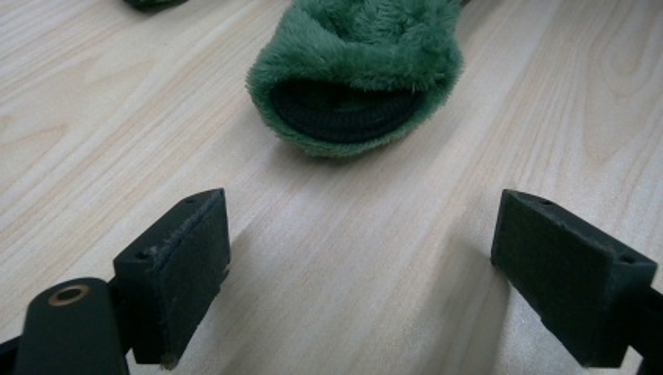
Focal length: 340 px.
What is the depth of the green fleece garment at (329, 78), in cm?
9.6
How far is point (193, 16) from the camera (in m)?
0.157
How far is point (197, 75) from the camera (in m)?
0.139
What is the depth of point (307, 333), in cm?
9.3
